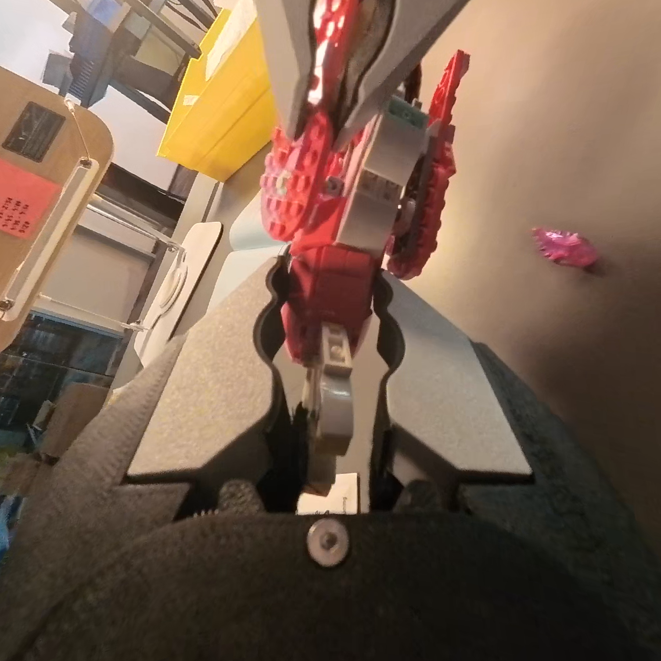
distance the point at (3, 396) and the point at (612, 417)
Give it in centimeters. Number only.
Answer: 522.6
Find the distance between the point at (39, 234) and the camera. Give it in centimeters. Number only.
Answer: 40.2
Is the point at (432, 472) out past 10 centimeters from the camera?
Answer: Nope
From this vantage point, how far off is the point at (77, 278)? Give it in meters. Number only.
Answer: 3.597
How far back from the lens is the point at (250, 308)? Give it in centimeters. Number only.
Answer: 10.5
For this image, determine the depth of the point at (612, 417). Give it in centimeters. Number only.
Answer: 11.8
